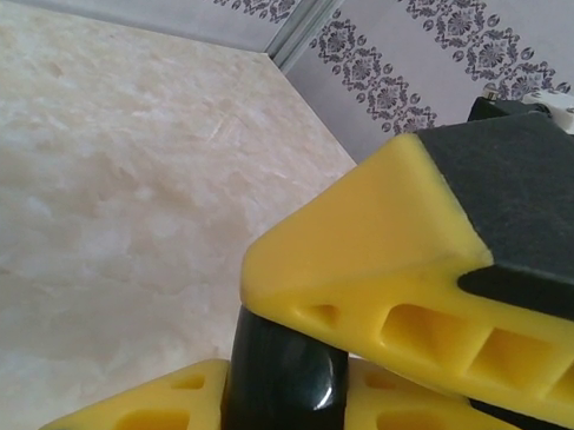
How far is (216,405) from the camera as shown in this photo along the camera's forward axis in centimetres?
7.2

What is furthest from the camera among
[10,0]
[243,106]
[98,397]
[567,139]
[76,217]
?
[243,106]

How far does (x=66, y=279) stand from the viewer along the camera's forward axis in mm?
258

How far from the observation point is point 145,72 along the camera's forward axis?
0.447 meters

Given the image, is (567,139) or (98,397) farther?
(98,397)

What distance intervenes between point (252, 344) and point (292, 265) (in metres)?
0.014

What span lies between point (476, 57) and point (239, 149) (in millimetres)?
345

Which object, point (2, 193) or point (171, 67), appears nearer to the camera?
point (2, 193)

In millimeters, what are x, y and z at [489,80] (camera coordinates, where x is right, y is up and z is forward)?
(257, 171, 592)

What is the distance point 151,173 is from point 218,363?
11.67 inches

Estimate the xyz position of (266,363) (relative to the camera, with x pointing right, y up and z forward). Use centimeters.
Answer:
(-0.3, -2.3, 7.1)

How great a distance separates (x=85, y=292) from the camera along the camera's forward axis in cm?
26.1

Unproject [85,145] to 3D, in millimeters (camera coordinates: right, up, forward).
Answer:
(-147, 51, 334)

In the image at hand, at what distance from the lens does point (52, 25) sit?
15.78 inches

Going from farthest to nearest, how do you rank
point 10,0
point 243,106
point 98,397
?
point 243,106 > point 10,0 > point 98,397

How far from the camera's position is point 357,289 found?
0.215 ft

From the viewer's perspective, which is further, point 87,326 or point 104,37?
point 104,37

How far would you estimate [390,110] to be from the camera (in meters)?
0.670

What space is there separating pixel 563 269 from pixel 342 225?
0.102 ft

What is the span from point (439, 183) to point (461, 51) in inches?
23.97

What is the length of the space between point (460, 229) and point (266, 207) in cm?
37.2

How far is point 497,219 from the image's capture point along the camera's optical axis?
6.3 centimetres

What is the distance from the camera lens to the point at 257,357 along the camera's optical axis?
72 millimetres
